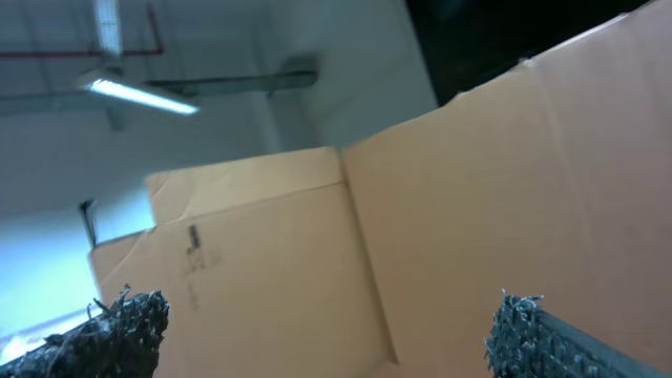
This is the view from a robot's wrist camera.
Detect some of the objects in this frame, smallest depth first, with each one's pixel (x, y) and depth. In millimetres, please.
- brown cardboard box: [551, 176]; 632 mm
- fluorescent tube light: [99, 81]; 2945 mm
- red pipe: [160, 47]; 3581 mm

